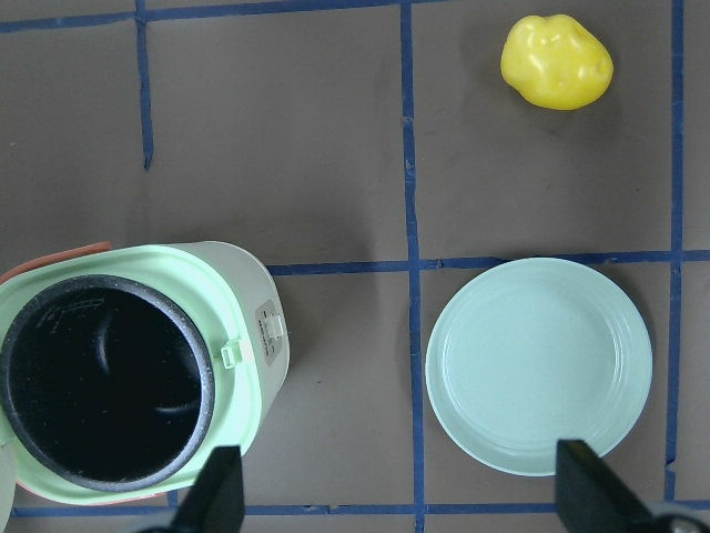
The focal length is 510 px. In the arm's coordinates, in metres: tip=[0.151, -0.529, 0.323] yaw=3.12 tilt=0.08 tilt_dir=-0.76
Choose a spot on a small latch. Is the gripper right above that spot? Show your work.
Small latch: pixel (230, 353)
Spot straight below the gripper: (393, 314)
Gap right in the picture ≈ -0.102 m
Gap up in the picture ≈ 0.000 m
Picture right, in the arm's axes = (cos(yaw), sin(yaw)) = (cos(3.12), sin(3.12)) = (-1.000, 0.022)
Picture up, in the arm's axes = (-sin(yaw), cos(yaw)) = (-0.022, -1.000)
Move = gap right × picture right + gap up × picture up = -0.102 × (-1.000, 0.022) + 0.000 × (-0.022, -1.000) = (0.102, -0.002) m
Goal = tip + move = (0.151, -0.529) + (0.102, -0.002) = (0.253, -0.531) m
Length of the move = √(0.102² + (-0.002)²) = 0.102 m
Lined up (within 0.02 m)? 0.102 ≥ 0.02, so no
